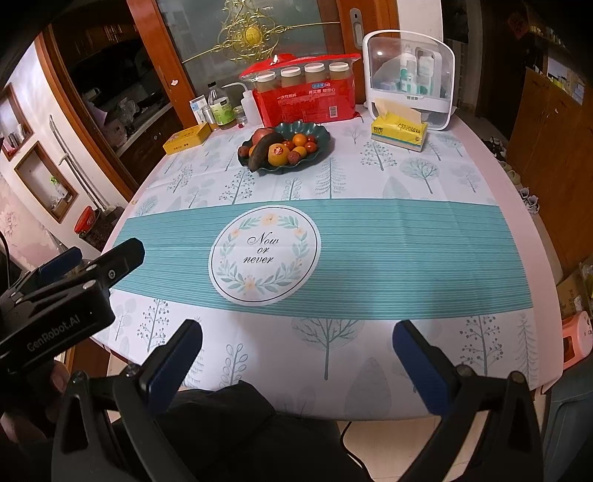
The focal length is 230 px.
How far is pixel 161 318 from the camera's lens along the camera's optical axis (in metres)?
0.351

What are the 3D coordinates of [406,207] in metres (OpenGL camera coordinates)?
(0.202, 0.089, -0.382)

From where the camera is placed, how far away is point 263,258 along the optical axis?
0.378 meters

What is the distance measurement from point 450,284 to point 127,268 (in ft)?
1.255

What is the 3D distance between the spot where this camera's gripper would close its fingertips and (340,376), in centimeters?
18.4

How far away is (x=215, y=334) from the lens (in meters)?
0.320

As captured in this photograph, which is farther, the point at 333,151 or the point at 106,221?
the point at 106,221

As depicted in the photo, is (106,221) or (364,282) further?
(106,221)

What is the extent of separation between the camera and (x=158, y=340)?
0.329 m

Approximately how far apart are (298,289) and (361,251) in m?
0.115

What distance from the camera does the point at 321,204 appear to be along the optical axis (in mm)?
421

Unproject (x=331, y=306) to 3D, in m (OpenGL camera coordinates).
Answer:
(0.048, -0.073, -0.313)

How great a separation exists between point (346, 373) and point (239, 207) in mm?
373

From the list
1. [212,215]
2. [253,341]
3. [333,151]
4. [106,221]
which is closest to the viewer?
[253,341]

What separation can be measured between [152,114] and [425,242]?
6.943 ft

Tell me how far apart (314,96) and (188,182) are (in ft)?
1.413

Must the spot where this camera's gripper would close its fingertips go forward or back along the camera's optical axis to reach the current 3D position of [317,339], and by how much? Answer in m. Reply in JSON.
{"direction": "forward", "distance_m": 0.163}

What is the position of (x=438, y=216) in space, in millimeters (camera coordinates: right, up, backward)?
(260, 71, -356)

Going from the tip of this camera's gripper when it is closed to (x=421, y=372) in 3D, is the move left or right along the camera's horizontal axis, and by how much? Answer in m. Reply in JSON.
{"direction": "right", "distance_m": 0.054}

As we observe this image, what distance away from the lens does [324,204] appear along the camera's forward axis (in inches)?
16.51

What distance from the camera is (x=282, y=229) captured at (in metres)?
0.405

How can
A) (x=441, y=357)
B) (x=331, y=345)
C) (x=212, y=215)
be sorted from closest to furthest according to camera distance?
1. (x=441, y=357)
2. (x=331, y=345)
3. (x=212, y=215)

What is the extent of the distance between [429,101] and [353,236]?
0.468 meters

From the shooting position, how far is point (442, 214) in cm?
35.7

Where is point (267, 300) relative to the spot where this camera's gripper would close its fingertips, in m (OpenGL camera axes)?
(-0.046, -0.032, -0.208)

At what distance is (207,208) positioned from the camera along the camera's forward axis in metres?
0.483
